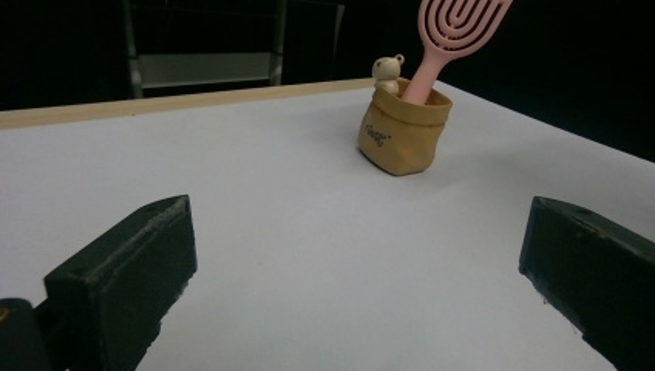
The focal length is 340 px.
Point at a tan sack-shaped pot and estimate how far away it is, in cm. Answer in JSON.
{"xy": [400, 127], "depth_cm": 31.4}
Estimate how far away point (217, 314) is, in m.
0.18
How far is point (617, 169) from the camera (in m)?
0.47
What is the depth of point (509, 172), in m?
0.40
